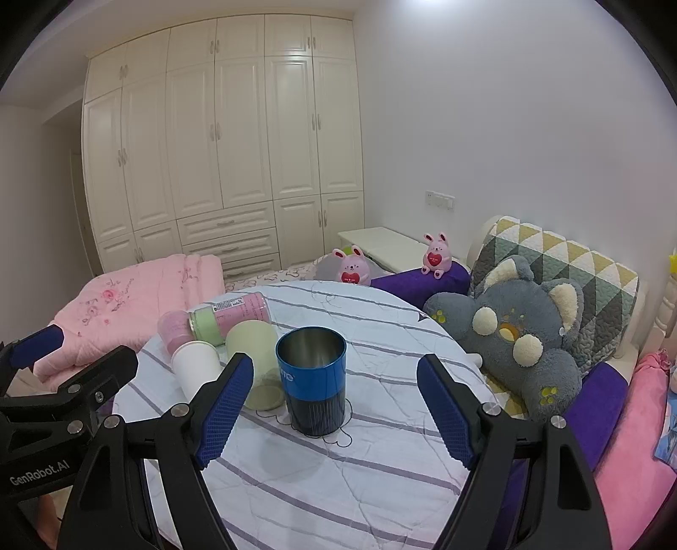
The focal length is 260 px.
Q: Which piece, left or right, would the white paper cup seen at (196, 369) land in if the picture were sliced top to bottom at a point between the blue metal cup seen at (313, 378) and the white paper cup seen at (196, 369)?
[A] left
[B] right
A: [A] left
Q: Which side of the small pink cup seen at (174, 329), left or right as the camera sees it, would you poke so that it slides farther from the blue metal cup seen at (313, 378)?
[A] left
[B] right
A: [B] right
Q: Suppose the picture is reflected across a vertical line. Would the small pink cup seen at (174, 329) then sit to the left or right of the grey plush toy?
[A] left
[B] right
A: [B] right
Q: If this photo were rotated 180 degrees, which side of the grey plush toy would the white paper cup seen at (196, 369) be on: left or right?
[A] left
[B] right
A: [B] right
